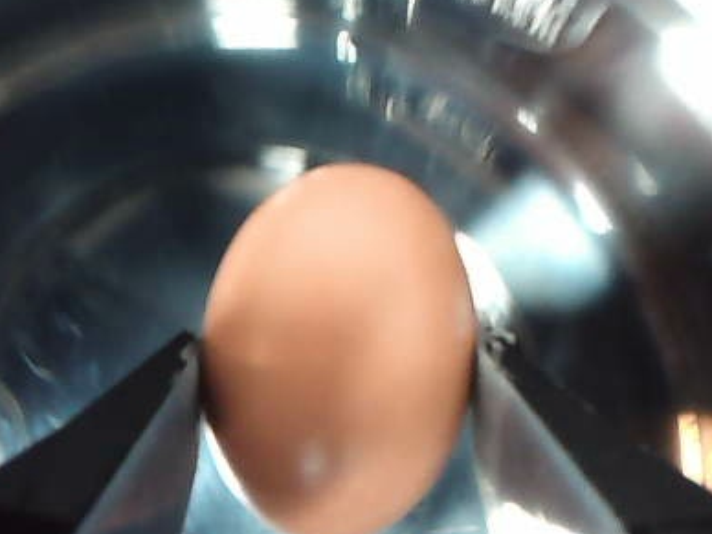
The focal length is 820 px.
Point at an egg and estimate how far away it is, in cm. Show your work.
Pixel: (340, 322)
Opposite edges: (202, 339), (470, 367)
Span in the image = √((470 - 202)² + (367 - 339)²) = 269 px
Physical span ≈ 4.0 cm
Depth = focal length · physical span / span in the image = 820 · 4.0 / 269 = 12.2 cm
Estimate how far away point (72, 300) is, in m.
0.193
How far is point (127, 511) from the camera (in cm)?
9.1
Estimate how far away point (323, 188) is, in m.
0.129
